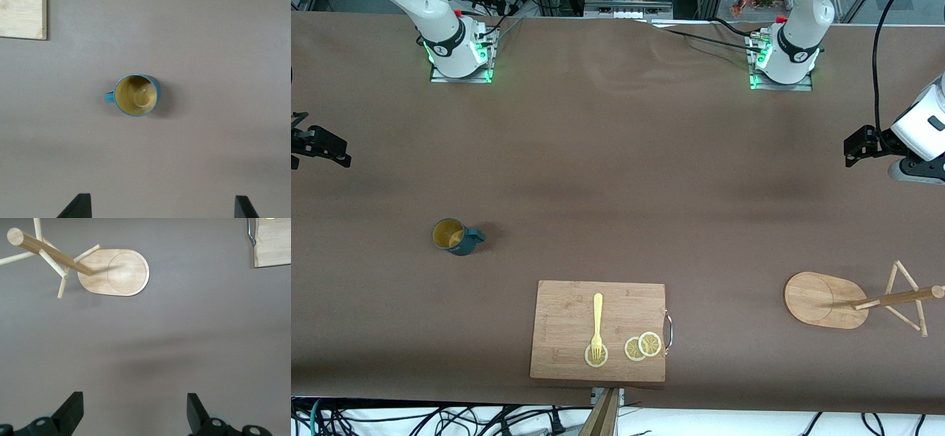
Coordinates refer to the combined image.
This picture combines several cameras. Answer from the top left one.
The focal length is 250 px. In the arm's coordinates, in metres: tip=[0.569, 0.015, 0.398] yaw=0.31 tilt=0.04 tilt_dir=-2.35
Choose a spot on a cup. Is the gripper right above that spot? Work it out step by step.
Cup: pixel (135, 95)
Spot straight below the gripper: (181, 113)
Offset right in the picture ≈ -0.103 m
Offset up in the picture ≈ 0.043 m
Picture right, in the arm's axes = (cos(yaw), sin(yaw)) = (cos(0.31), sin(0.31)) = (0.952, 0.305)
Picture up, in the arm's axes = (-sin(yaw), cos(yaw)) = (-0.305, 0.952)
Move = offset right × picture right + offset up × picture up = -0.103 × (0.952, 0.305) + 0.043 × (-0.305, 0.952) = (-0.111, 0.010) m
New position = tip + move = (0.569, 0.015) + (-0.111, 0.010) = (0.458, 0.025) m
Distance to move = √((-0.111)² + 0.010²) = 0.111 m
Lined up (within 0.02 m)? 0.111 ≥ 0.02, so no
